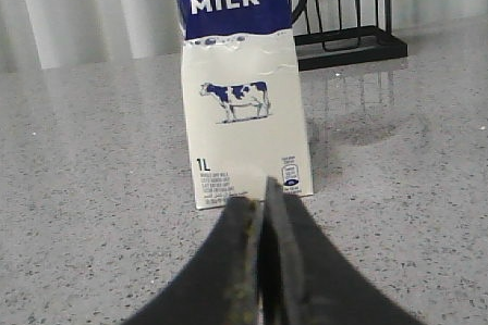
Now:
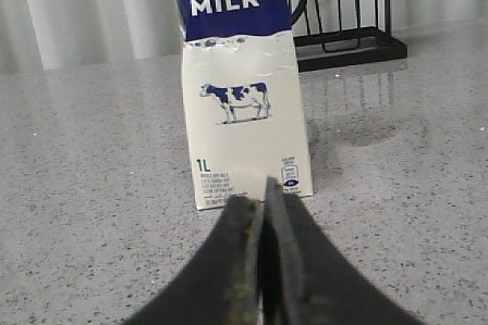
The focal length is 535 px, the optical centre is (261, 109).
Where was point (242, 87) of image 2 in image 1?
[242, 86]
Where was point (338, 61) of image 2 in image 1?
[338, 60]
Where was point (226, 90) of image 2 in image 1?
[226, 89]
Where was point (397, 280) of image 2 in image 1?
[397, 280]
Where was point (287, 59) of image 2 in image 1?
[287, 57]
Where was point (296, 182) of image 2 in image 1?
[296, 181]
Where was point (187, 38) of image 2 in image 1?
[187, 37]
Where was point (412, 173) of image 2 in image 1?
[412, 172]
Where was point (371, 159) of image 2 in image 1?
[372, 158]
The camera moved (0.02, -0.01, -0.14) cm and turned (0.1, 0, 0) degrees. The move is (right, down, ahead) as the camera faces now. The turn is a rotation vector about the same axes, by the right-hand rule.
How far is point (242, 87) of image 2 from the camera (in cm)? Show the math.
In image 1: (242, 86)
Lens distortion: small
With the camera's turn undone = (242, 86) rotated by (-0.1, 0, 0) degrees = (242, 87)
Shift in x = 242 − 242 = 0 px, too small to triangulate
Depth ≈ 30.4 cm
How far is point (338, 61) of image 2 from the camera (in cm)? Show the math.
In image 1: (338, 60)
Lens distortion: small
With the camera's turn undone = (338, 60) rotated by (-0.1, 0, 0) degrees = (338, 61)
Shift in x = 338 − 338 = 0 px, too small to triangulate
Depth ≈ 62.0 cm
